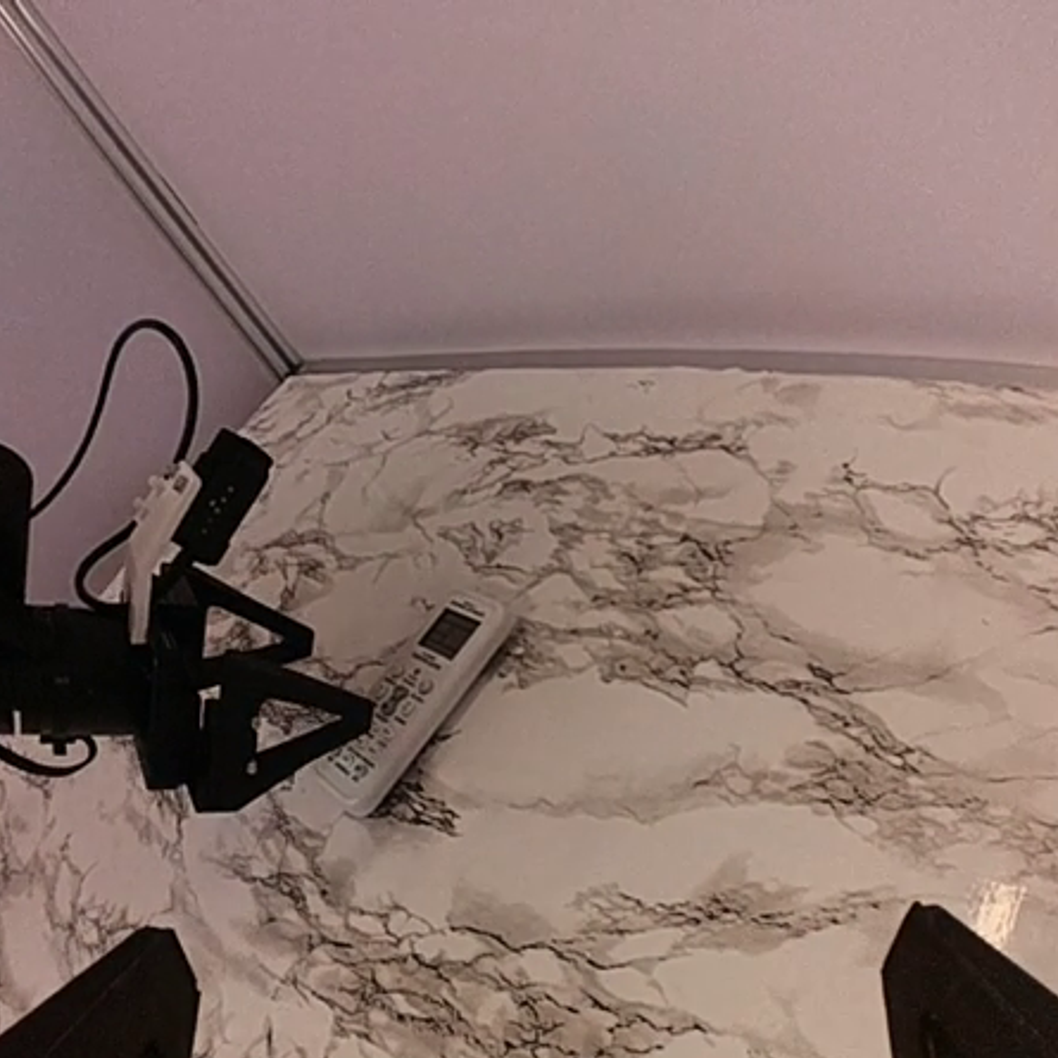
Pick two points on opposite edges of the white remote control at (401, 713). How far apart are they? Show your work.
Physical span ≈ 12.7 cm
Endpoints: (338, 795), (490, 599)
Apparent span = sqrt((490 - 338)^2 + (795 - 599)^2) = 248 px
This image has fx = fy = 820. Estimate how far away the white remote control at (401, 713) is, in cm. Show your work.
Distance from the camera = focal length * physical span / apparent span = 820 * 12.7 / 248 = 42.0 cm
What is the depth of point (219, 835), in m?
0.436
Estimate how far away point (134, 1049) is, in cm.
7.6
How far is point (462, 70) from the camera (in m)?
0.461
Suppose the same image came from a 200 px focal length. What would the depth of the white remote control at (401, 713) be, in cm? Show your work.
Distance from the camera = focal length * physical span / apparent span = 200 * 12.7 / 248 = 10.2 cm
